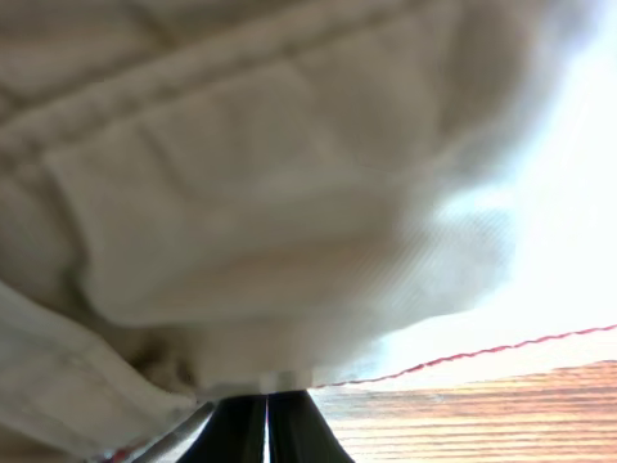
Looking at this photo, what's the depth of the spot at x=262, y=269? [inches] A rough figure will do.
4 in
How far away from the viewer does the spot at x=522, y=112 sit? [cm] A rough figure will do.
10 cm
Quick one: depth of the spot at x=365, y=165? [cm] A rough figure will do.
10 cm
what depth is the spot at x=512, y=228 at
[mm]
111 mm
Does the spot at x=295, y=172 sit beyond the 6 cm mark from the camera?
Yep
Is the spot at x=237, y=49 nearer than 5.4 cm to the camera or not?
Nope
